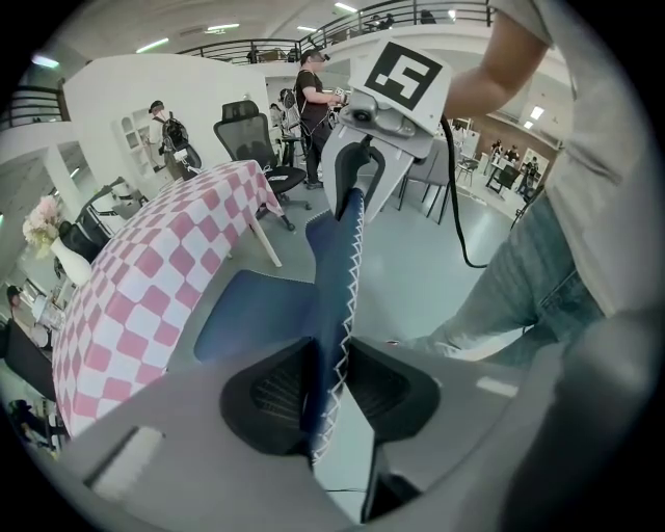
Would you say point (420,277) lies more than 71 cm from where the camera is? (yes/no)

yes

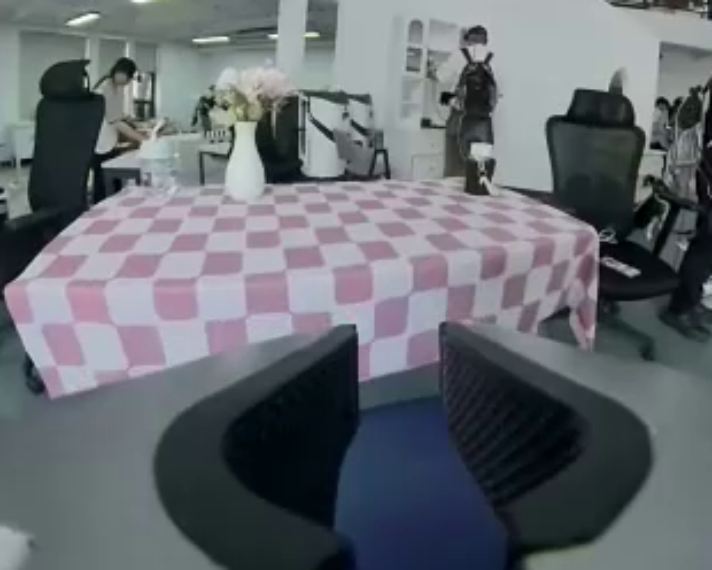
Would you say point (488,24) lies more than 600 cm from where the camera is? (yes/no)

no

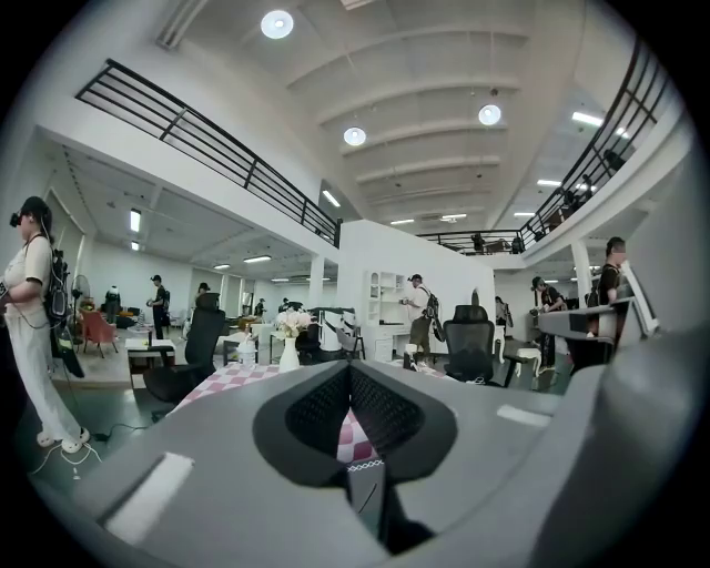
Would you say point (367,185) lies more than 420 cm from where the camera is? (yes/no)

yes

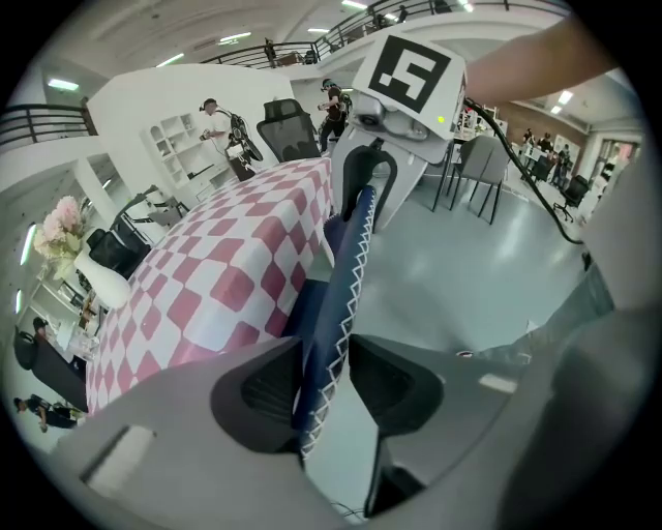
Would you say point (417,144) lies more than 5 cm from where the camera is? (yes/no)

yes

